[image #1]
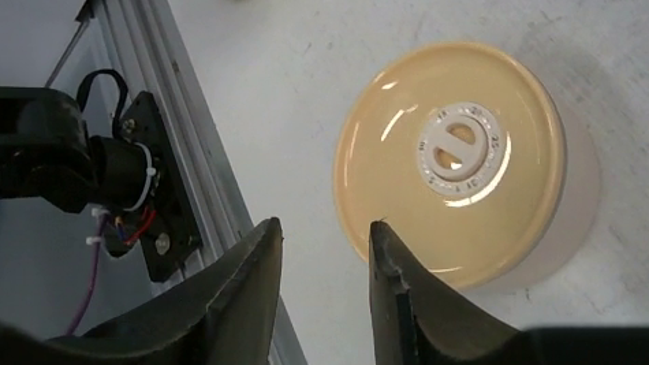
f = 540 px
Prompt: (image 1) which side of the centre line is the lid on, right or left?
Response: Right

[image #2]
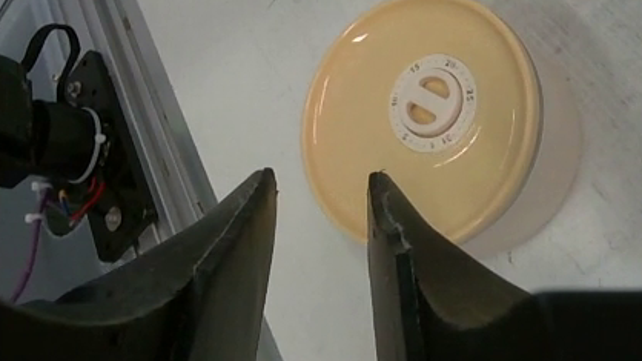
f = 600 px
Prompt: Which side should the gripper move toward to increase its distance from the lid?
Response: Left

